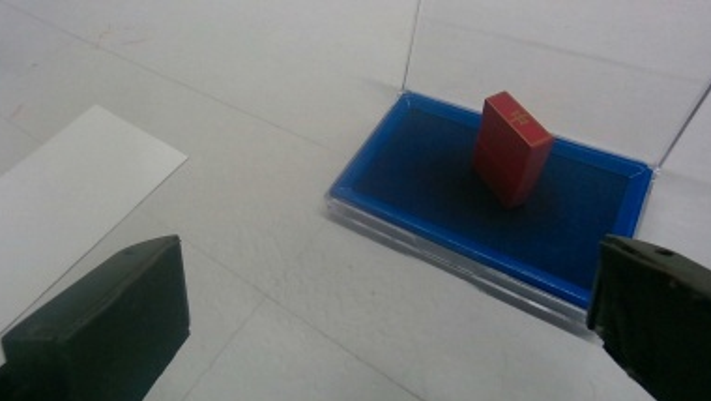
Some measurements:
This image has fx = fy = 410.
the small red stamp block width across = 3.4 cm
depth at the small red stamp block = 17.0 cm
